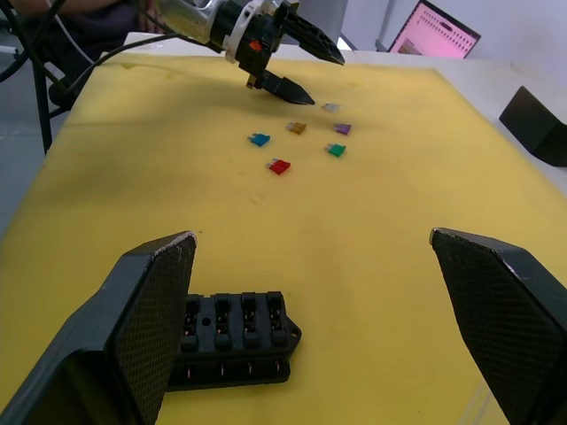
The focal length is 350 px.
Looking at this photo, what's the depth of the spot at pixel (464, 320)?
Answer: 8.8 cm, roughly.
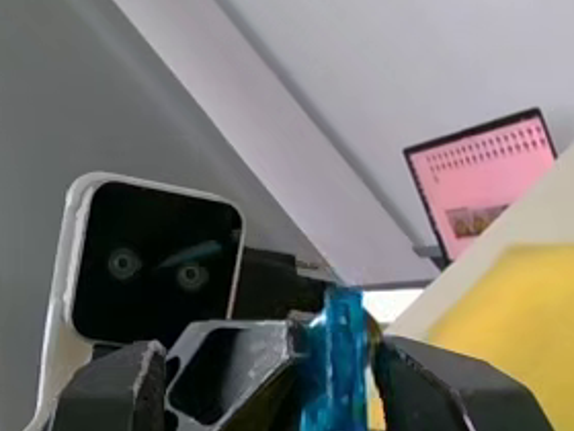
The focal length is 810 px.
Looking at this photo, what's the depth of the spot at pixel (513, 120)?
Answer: 110.4 cm, roughly.
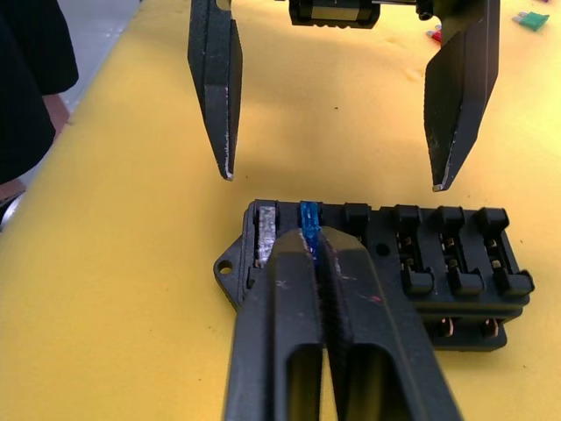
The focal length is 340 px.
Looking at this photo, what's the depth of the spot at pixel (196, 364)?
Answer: 11.1 cm, roughly.
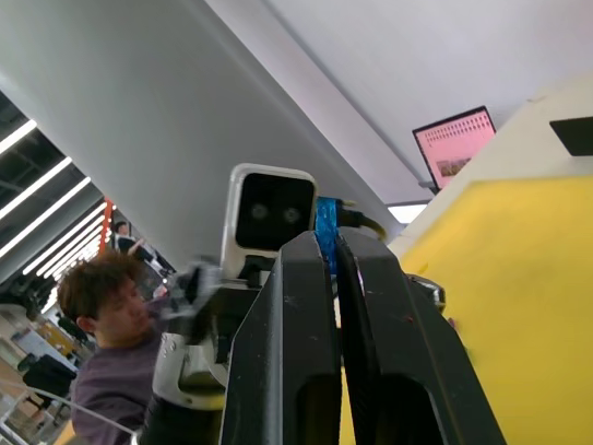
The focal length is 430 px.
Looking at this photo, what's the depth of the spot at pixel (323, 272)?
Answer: 7.4 cm, roughly.
